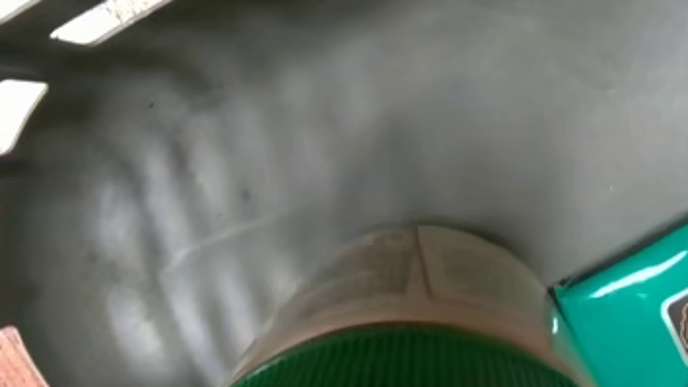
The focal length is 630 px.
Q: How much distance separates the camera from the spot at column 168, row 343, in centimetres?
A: That's 14.7 cm.
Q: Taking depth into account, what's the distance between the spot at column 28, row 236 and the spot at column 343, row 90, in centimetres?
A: About 6.8 cm apart.
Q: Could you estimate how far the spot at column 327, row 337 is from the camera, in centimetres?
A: Roughly 7.4 cm from the viewpoint.
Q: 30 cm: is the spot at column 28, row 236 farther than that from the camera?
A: nope
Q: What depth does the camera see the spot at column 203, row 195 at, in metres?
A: About 0.141 m from the camera.
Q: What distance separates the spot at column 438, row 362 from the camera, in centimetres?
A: It's roughly 6.7 cm from the lens.
